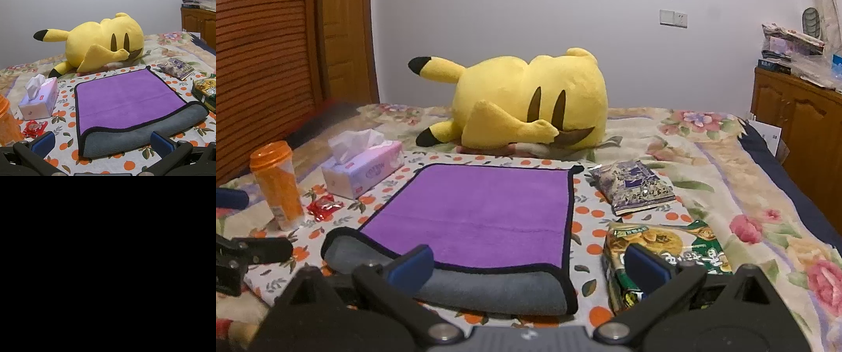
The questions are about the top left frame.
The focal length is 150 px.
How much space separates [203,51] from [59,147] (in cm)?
91.1

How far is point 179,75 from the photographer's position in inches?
18.80

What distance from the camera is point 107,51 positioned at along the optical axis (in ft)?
1.924

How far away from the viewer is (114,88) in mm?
477

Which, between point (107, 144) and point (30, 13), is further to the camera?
point (30, 13)

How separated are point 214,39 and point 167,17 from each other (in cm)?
69.4

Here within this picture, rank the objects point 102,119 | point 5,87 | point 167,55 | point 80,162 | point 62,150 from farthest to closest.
point 167,55 > point 5,87 > point 102,119 > point 62,150 > point 80,162

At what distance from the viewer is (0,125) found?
0.741 feet

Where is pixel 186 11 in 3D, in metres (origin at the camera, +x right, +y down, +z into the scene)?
(1.008, -1.002, 1.528)

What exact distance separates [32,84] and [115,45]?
0.412m

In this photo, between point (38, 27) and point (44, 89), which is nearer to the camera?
point (44, 89)

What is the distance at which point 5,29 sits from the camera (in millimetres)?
1352

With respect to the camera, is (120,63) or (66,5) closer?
(120,63)

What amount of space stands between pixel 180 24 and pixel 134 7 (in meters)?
0.704

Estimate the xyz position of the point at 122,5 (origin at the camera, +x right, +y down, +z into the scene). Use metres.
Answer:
(0.177, -0.959, 1.530)

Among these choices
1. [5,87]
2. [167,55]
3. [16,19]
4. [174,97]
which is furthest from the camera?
[16,19]

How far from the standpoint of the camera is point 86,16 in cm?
152.0

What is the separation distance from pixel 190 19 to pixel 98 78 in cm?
166.7

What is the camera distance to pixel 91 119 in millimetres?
356

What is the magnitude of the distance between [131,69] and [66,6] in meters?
1.292

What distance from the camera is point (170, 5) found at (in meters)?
1.591

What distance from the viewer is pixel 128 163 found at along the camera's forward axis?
243mm

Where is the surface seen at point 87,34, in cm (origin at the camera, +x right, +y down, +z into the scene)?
(-8.9, -23.3, 61.7)
